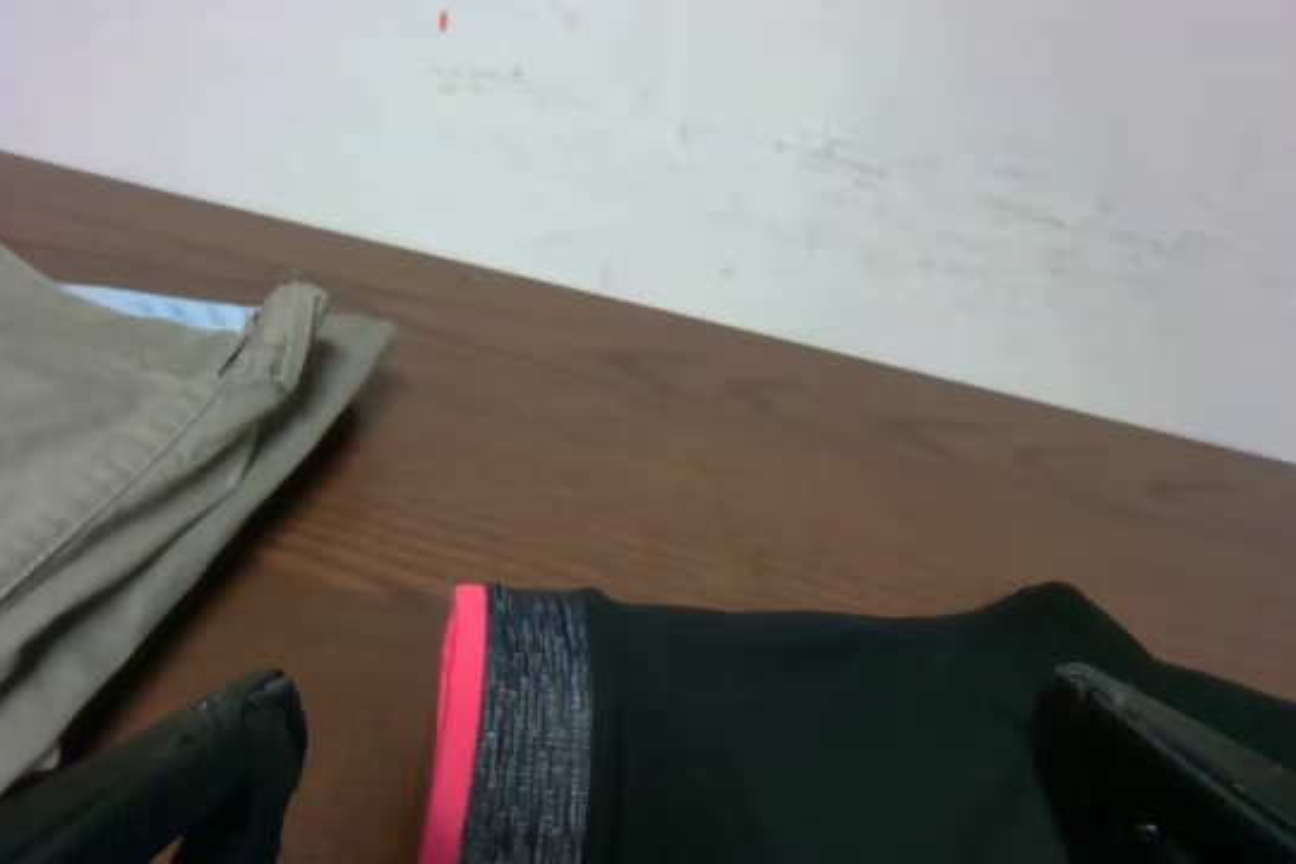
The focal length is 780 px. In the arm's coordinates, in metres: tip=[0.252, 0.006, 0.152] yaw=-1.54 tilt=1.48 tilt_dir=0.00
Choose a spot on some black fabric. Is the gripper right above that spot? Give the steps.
Black fabric: at (814, 735)
Where the gripper would land: below the picture
Gap right in the picture: about 0.095 m
Gap up in the picture: about 0.127 m
Picture right, in the arm's axes = (cos(yaw), sin(yaw)) = (cos(-1.54), sin(-1.54)) = (0.031, -1.000)
Picture up, in the arm's axes = (-sin(yaw), cos(yaw)) = (1.000, 0.031)
Move = gap right * picture right + gap up * picture up = 0.095 * (0.031, -1.000) + 0.127 * (1.000, 0.031) = (0.130, -0.091) m
Target = tip + move = (0.252, 0.006) + (0.130, -0.091) = (0.382, -0.085) m
Distance to move = sqrt(0.130^2 + (-0.091)^2) = 0.159 m
Lined up (within 0.02 m)? 0.159 >= 0.02, so no
